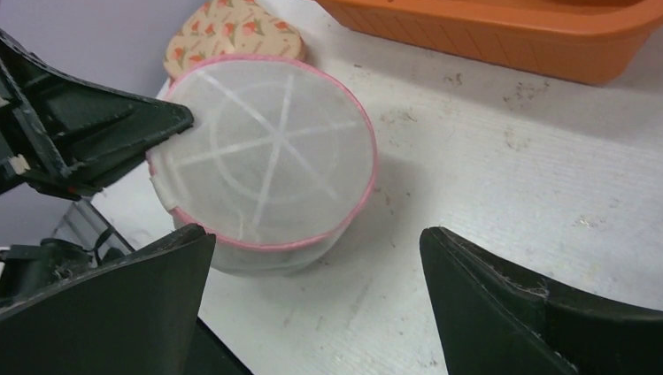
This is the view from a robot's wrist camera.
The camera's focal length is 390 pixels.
camera range to pixel <523, 170> = 31.9 centimetres
pixel <164, 145> range from camera = 24.5 centimetres
the laundry bag located at <273, 152> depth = 26.5 centimetres
